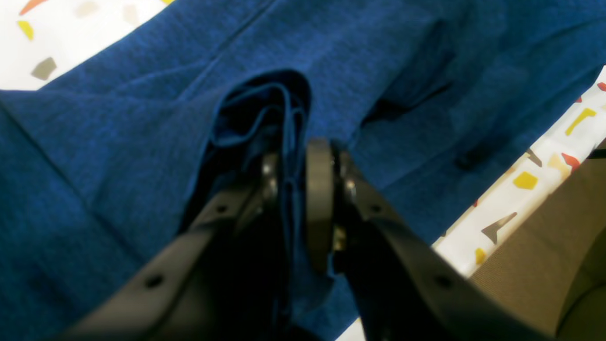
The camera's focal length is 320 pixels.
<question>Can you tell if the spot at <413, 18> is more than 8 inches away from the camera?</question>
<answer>no</answer>
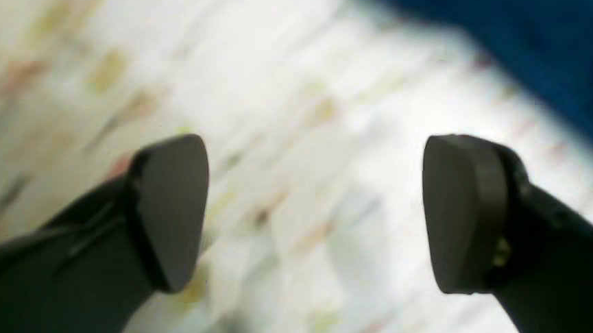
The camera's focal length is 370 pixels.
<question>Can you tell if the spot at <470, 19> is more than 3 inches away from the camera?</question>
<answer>yes</answer>
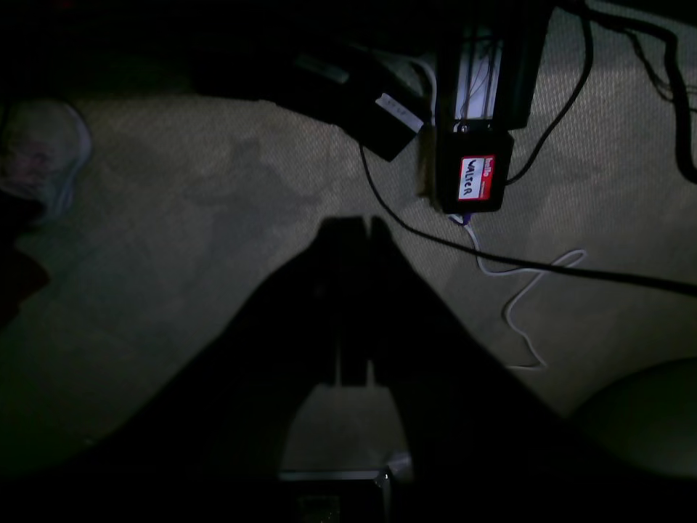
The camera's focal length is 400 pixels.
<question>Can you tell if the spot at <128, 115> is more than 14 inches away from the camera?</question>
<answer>yes</answer>
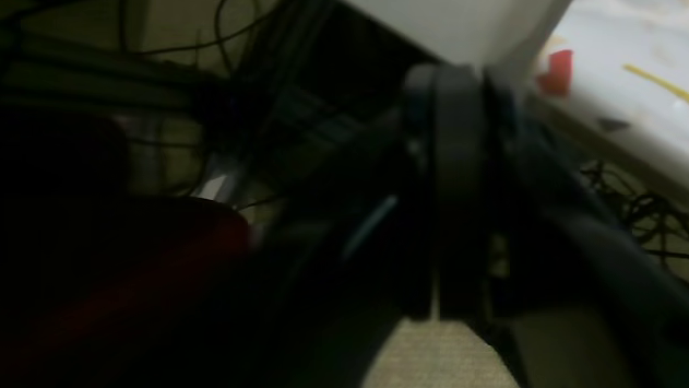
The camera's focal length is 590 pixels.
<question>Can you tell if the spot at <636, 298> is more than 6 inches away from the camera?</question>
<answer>no</answer>
